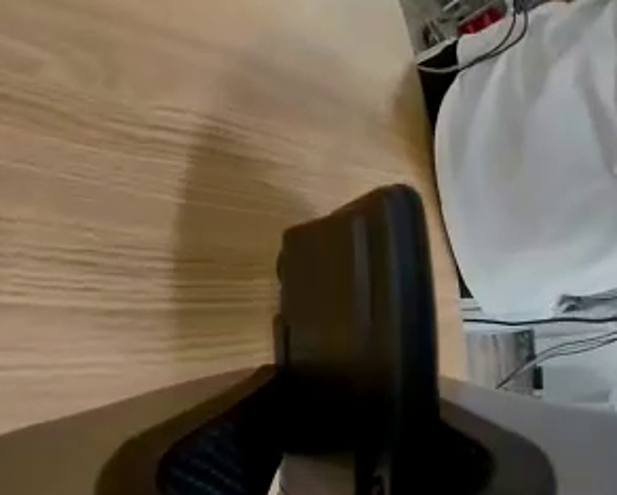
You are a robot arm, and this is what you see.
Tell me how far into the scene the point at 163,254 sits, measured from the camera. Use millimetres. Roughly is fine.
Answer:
about 159 millimeters
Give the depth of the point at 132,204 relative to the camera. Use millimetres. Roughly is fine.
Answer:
about 152 millimeters
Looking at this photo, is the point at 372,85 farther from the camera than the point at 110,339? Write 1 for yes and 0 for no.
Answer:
1
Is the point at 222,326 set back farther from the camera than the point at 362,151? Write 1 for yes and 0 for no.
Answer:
0
